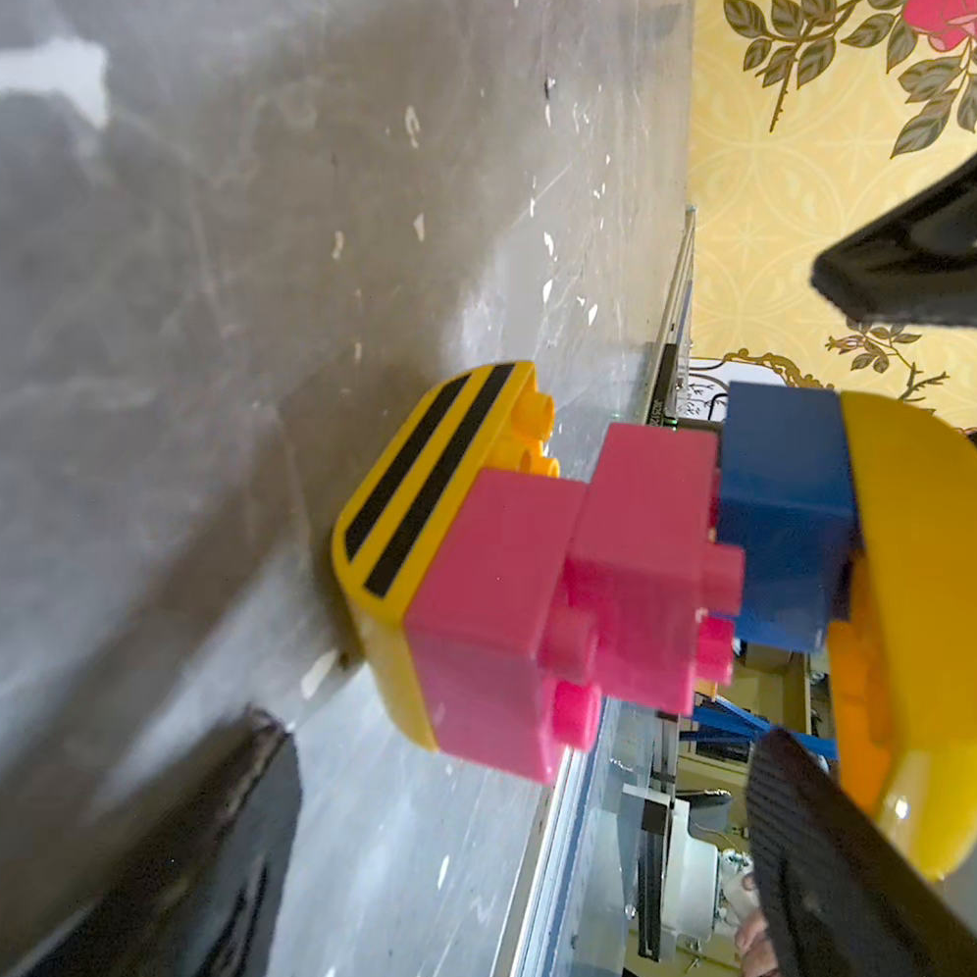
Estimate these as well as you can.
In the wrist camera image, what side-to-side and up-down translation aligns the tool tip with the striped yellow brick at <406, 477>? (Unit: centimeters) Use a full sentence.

The end effector points straight at the striped yellow brick at <406, 477> after shifting 1.7 cm to the left and 2.6 cm up.

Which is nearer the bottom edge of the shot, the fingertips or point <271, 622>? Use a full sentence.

The fingertips are nearer the bottom of the shot than point <271, 622>.

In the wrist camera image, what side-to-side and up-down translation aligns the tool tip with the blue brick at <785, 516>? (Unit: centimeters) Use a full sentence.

The end effector points straight at the blue brick at <785, 516> after shifting 4.1 cm to the right and 2.9 cm up.

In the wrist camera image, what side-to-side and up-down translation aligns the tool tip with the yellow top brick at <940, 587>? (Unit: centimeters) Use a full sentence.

The end effector points straight at the yellow top brick at <940, 587> after shifting 5.3 cm to the right and 3.2 cm up.

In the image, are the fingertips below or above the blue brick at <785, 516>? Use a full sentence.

In the image, the fingertips are below the blue brick at <785, 516>.

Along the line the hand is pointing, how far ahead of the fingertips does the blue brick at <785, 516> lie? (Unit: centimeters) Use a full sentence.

The approach-axis offset between the TCP and the blue brick at <785, 516> is 1.7 cm.

